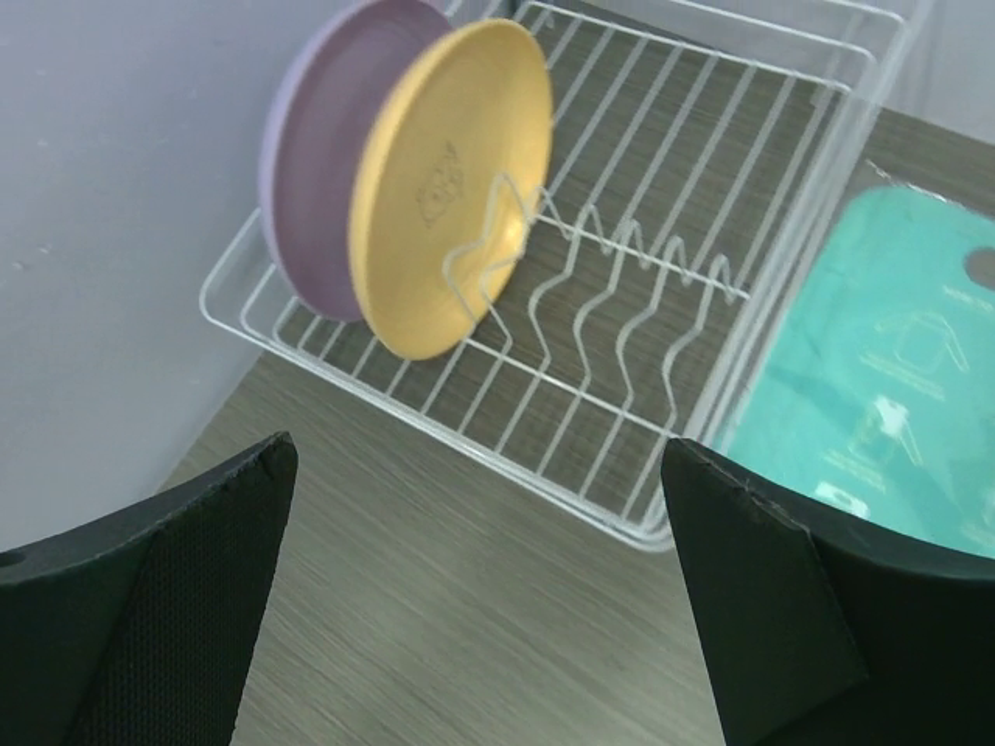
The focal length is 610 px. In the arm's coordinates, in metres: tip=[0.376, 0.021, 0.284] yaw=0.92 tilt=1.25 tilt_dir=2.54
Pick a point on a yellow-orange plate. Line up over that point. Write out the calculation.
Yellow-orange plate: at (464, 120)
Going straight down, the gripper lands at: (547, 551)
Error right in the image ≈ -0.032 m
Error up in the image ≈ 0.226 m
Image right, in the arm's axes = (cos(yaw), sin(yaw)) = (cos(0.92), sin(0.92)) = (0.606, 0.796)
Image up, in the arm's axes = (-sin(yaw), cos(yaw)) = (-0.796, 0.606)
Move = error right · image right + error up · image up = -0.032 · (0.606, 0.796) + 0.226 · (-0.796, 0.606) = (-0.199, 0.111) m
Goal = tip + move = (0.376, 0.021) + (-0.199, 0.111) = (0.177, 0.132) m
Length of the move = √((-0.199)² + 0.111²) = 0.228 m
Lined up already (within 0.02 m)? 0.228 ≥ 0.02, so no
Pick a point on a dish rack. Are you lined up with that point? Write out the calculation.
Dish rack: at (706, 154)
Going straight down, the gripper lands at: (547, 551)
Error right in the image ≈ 0.132 m
Error up in the image ≈ 0.288 m
Image right, in the arm's axes = (cos(yaw), sin(yaw)) = (cos(0.92), sin(0.92)) = (0.606, 0.796)
Image up, in the arm's axes = (-sin(yaw), cos(yaw)) = (-0.796, 0.606)
Move = error right · image right + error up · image up = 0.132 · (0.606, 0.796) + 0.288 · (-0.796, 0.606) = (-0.149, 0.280) m
Goal = tip + move = (0.376, 0.021) + (-0.149, 0.280) = (0.227, 0.301) m
Length of the move = √((-0.149)² + 0.280²) = 0.317 m
Lined up (within 0.02 m)? 0.317 ≥ 0.02, so no
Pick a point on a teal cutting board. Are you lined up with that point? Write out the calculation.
Teal cutting board: at (868, 412)
Going straight down, the gripper lands at: (547, 551)
Error right in the image ≈ 0.211 m
Error up in the image ≈ 0.081 m
Image right, in the arm's axes = (cos(yaw), sin(yaw)) = (cos(0.92), sin(0.92)) = (0.606, 0.796)
Image up, in the arm's axes = (-sin(yaw), cos(yaw)) = (-0.796, 0.606)
Move = error right · image right + error up · image up = 0.211 · (0.606, 0.796) + 0.081 · (-0.796, 0.606) = (0.063, 0.217) m
Goal = tip + move = (0.376, 0.021) + (0.063, 0.217) = (0.439, 0.238) m
Length of the move = √(0.063² + 0.217²) = 0.226 m
Lined up (within 0.02 m)? 0.226 ≥ 0.02, so no
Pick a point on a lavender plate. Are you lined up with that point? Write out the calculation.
Lavender plate: at (344, 73)
Going straight down, the gripper lands at: (547, 551)
Error right in the image ≈ -0.088 m
Error up in the image ≈ 0.225 m
Image right, in the arm's axes = (cos(yaw), sin(yaw)) = (cos(0.92), sin(0.92)) = (0.606, 0.796)
Image up, in the arm's axes = (-sin(yaw), cos(yaw)) = (-0.796, 0.606)
Move = error right · image right + error up · image up = -0.088 · (0.606, 0.796) + 0.225 · (-0.796, 0.606) = (-0.232, 0.066) m
Goal = tip + move = (0.376, 0.021) + (-0.232, 0.066) = (0.144, 0.087) m
Length of the move = √((-0.232)² + 0.066²) = 0.241 m
Lined up (within 0.02 m)? 0.241 ≥ 0.02, so no
